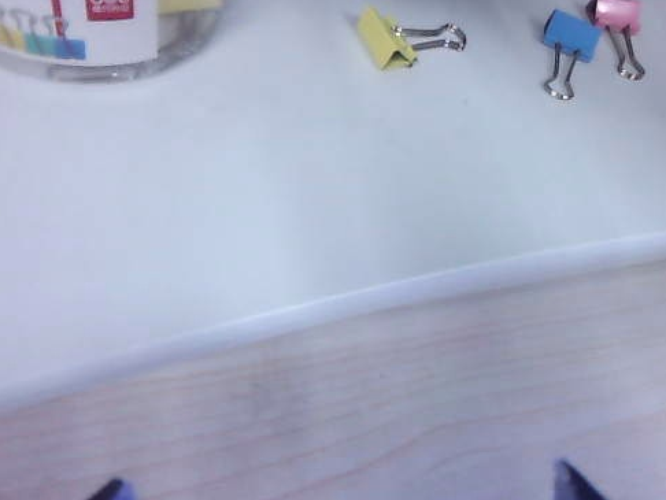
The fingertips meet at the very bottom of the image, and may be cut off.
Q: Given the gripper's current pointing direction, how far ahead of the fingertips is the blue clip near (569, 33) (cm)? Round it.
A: About 24 cm.
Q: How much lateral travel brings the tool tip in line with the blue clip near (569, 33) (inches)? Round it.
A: From here, 3 in right.
